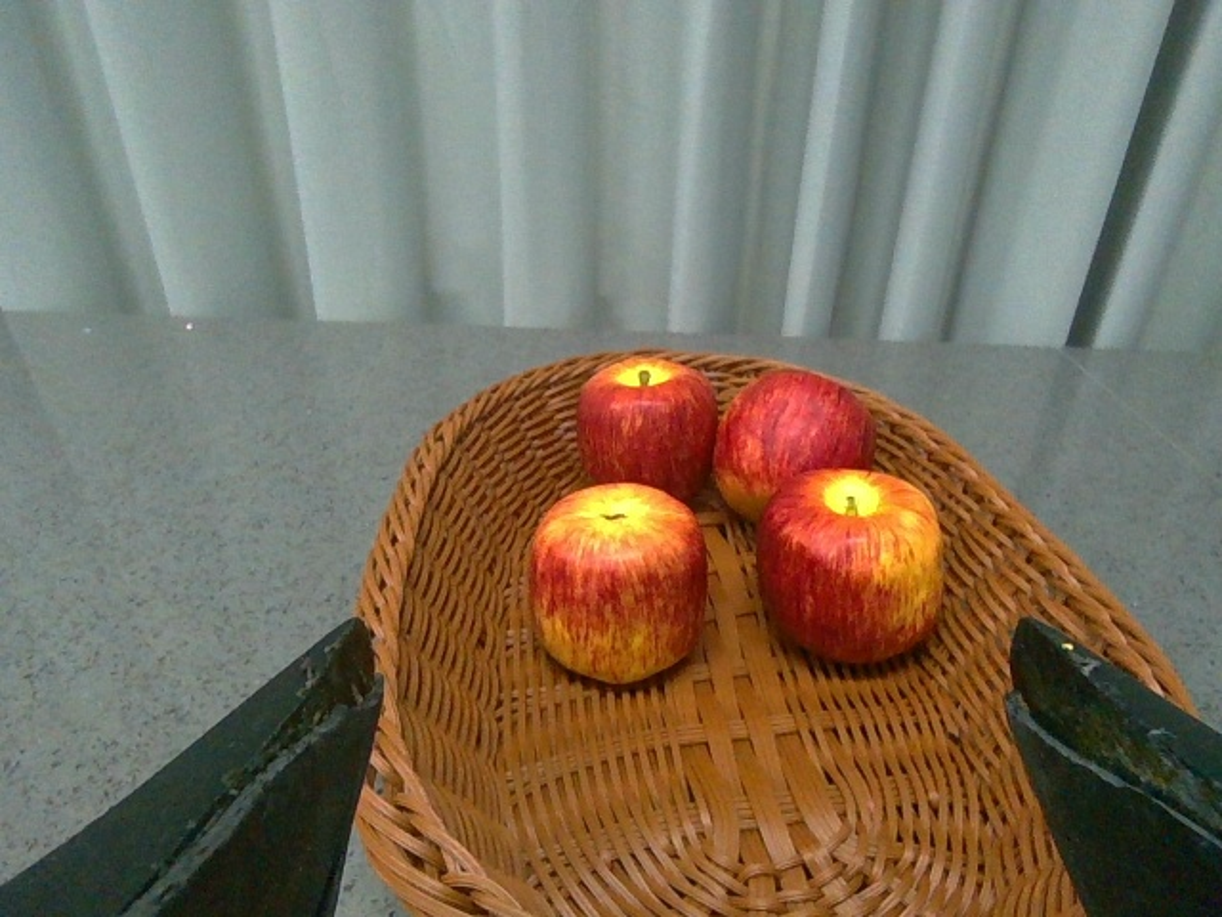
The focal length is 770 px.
Does the apples measure less than 2 inches from side to side? (Y/N) -> N
